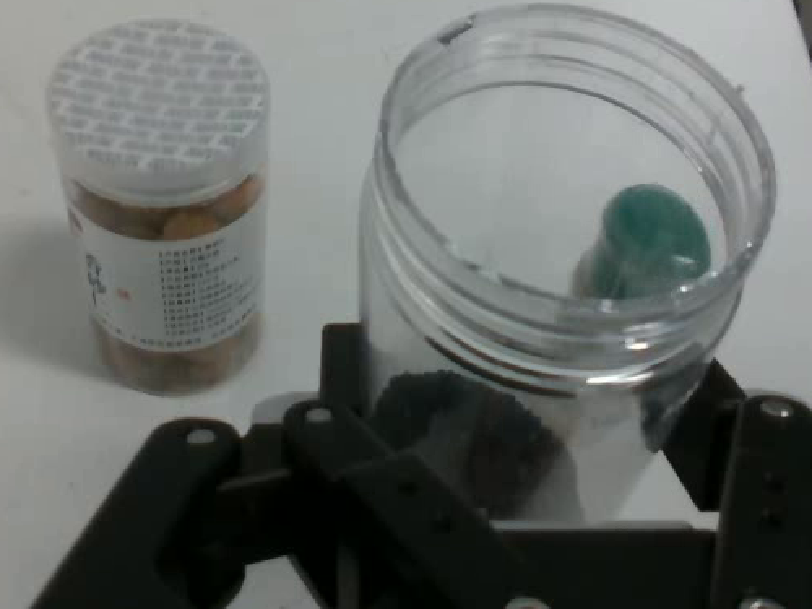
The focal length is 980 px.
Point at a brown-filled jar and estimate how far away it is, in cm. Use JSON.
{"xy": [159, 103], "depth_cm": 28.4}
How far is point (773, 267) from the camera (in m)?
0.425
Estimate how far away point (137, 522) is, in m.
0.118
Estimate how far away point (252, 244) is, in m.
0.318
